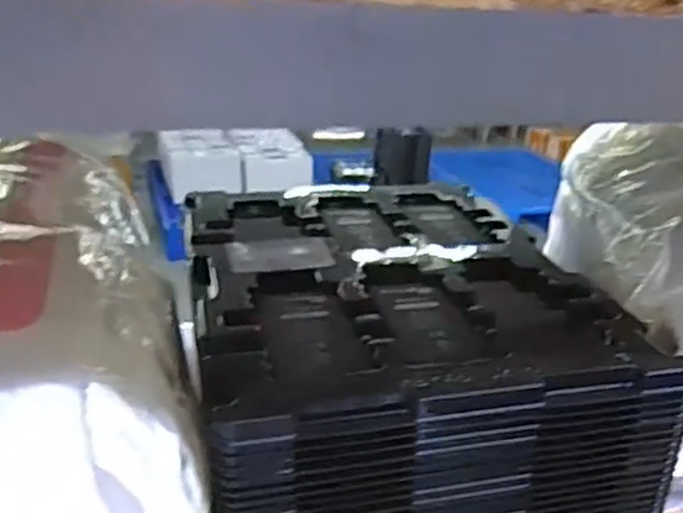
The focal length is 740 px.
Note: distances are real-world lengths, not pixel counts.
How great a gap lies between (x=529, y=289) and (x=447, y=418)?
17.3cm

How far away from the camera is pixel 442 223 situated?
546 millimetres

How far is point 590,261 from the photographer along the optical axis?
1.677ft

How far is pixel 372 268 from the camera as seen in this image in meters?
0.447

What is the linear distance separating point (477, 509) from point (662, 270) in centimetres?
19.2

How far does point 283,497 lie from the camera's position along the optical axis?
1.031 feet

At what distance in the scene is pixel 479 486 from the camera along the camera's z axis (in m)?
0.335

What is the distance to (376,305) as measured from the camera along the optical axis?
40.7 cm

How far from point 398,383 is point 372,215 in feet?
0.824

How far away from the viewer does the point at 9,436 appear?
244 mm

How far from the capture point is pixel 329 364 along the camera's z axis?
345 mm

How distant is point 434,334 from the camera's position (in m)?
0.377

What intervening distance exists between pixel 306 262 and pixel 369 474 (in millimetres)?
172

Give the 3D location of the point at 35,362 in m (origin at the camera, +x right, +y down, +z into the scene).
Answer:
(-0.107, 0.039, 0.274)

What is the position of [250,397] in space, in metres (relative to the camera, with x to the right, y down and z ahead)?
(-0.038, 0.060, 0.315)

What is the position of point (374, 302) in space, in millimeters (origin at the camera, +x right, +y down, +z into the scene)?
(20, 26, 412)

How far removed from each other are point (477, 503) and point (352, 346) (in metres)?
0.097
